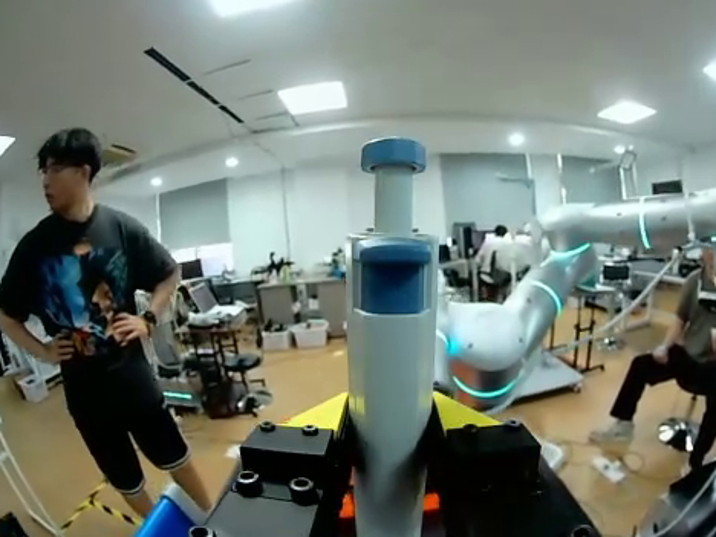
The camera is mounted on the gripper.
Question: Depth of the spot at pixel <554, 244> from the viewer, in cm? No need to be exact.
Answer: 59

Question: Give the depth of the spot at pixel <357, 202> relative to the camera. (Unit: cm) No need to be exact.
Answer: 521

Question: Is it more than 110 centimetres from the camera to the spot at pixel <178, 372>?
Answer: yes

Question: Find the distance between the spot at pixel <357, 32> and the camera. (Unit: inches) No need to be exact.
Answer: 70

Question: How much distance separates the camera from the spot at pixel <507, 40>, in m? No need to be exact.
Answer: 1.78

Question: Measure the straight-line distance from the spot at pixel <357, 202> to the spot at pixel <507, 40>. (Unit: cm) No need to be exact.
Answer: 365

